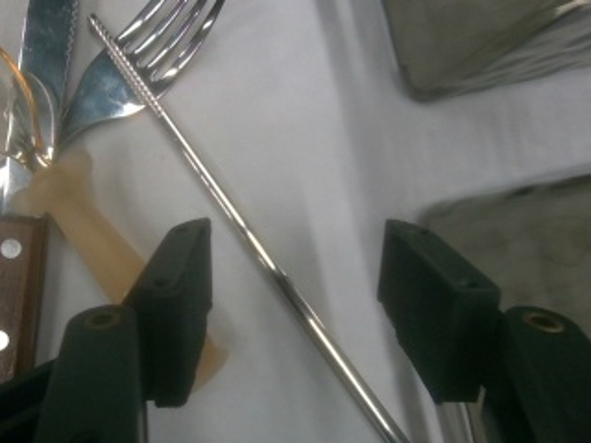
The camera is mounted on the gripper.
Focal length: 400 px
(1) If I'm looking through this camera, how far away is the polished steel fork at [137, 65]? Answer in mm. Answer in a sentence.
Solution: Looking through the camera, the polished steel fork at [137, 65] is about 130 millimeters away.
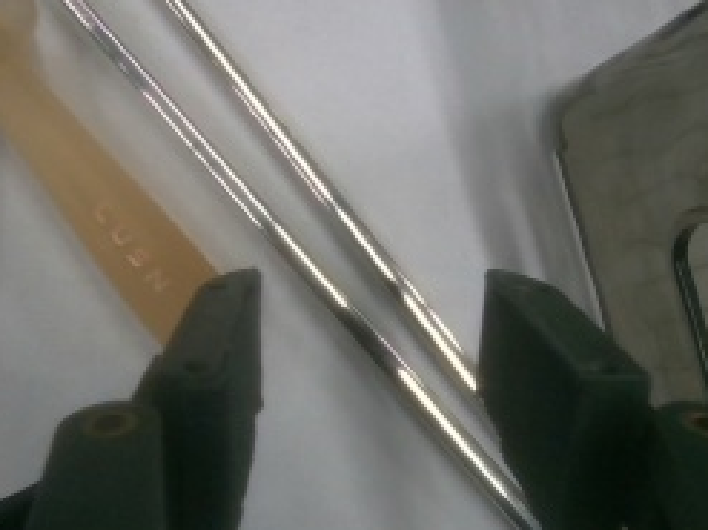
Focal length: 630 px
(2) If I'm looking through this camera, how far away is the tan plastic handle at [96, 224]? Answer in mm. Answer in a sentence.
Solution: Looking through the camera, the tan plastic handle at [96, 224] is about 116 millimeters away.
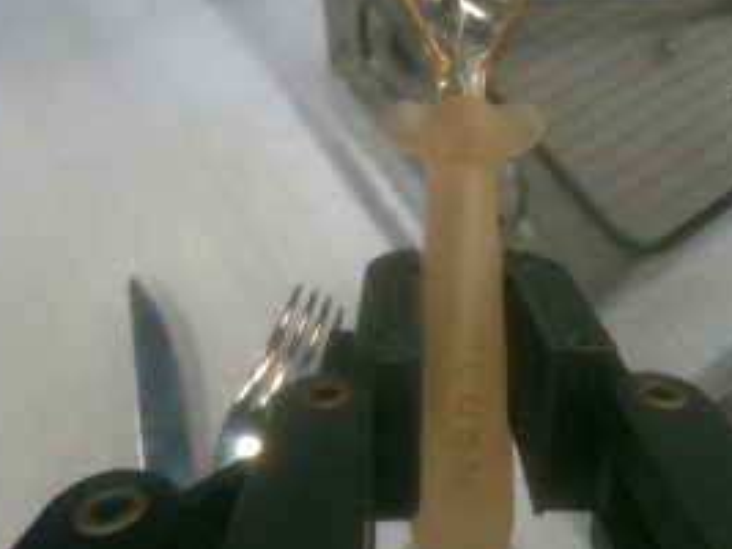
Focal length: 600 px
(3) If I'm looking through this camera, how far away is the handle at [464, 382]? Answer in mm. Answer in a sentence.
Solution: Looking through the camera, the handle at [464, 382] is about 78 millimeters away.
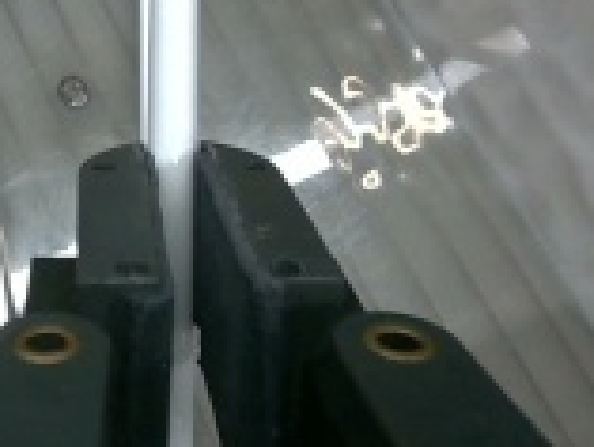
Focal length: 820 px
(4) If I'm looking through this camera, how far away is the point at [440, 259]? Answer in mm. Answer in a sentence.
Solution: Looking through the camera, the point at [440, 259] is about 179 millimeters away.
